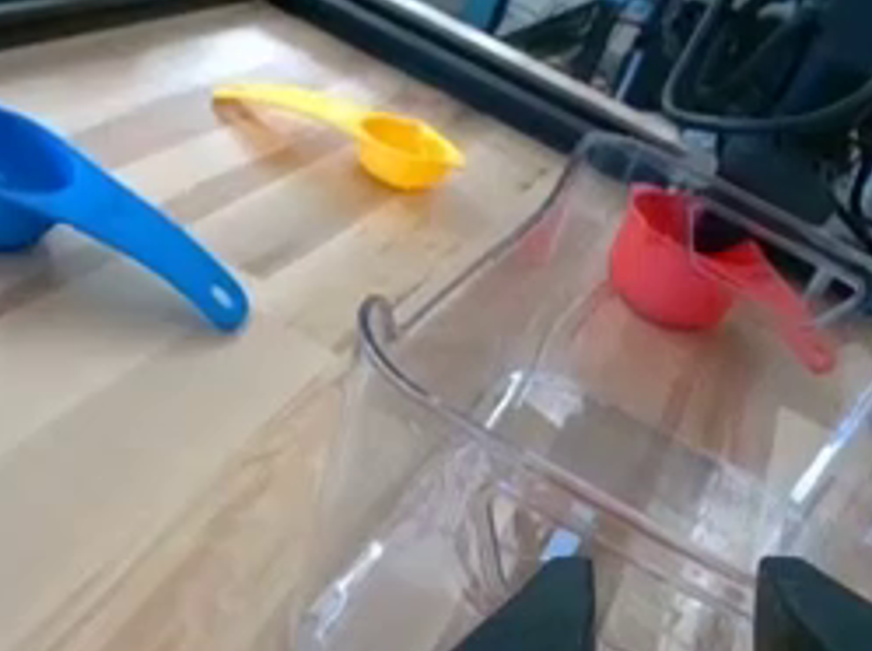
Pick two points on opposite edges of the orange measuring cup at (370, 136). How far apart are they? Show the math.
Real size ≈ 11.0 cm
Endpoints: (260, 84), (449, 174)
Size in the image = sqrt((449 - 260)^2 + (174 - 84)^2) = 209 px
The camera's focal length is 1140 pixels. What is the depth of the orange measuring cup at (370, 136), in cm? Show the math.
Distance from the camera = focal length * real size / size in the image = 1140 * 11.0 / 209 = 60.0 cm
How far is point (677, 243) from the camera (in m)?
0.558
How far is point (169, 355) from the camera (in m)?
0.395
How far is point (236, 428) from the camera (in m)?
0.378
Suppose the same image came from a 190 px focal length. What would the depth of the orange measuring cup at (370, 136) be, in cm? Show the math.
Distance from the camera = focal length * real size / size in the image = 190 * 11.0 / 209 = 10.0 cm
